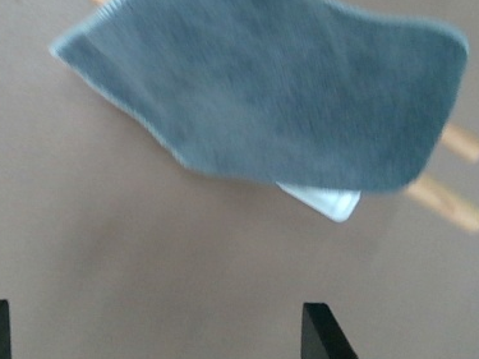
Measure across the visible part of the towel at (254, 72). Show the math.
Physical size ≈ 17.8 cm
Edges: (96, 12), (435, 141)
Size in the image = √((435 − 96)² + (141 − 12)²) = 363 px
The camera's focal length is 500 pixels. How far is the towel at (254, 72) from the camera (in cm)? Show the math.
Depth = focal length × physical size / size in the image = 500 × 17.8 / 363 = 24.5 cm
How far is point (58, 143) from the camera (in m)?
0.35
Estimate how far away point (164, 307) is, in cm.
37.6
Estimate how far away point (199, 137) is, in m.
0.27
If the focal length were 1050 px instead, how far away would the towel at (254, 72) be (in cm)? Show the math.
Depth = focal length × physical size / size in the image = 1050 × 17.8 / 363 = 51.5 cm
